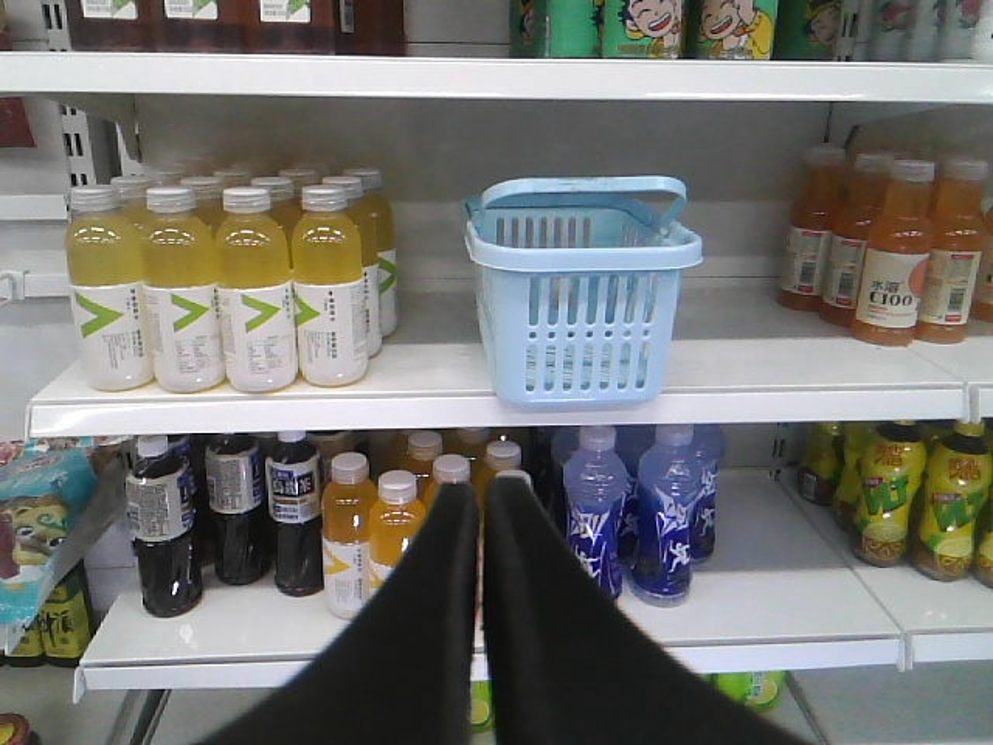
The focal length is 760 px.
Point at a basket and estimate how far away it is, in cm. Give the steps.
Location: (577, 259)
Edge pixels: (582, 179), (586, 406)
Apparent size = √((586 − 582)² + (406 − 179)²) = 227 px
True size ≈ 19.8 cm
Depth = focal length × true size / apparent size = 760 × 19.8 / 227 = 66.3 cm
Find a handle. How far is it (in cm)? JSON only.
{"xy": [598, 185], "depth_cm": 62.4}
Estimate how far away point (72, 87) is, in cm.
59.1
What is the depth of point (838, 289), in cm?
90.7
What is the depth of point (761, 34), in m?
0.661
